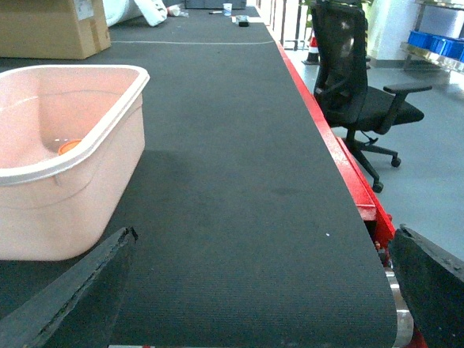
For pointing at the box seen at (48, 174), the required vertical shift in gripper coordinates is down.
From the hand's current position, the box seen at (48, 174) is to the left.
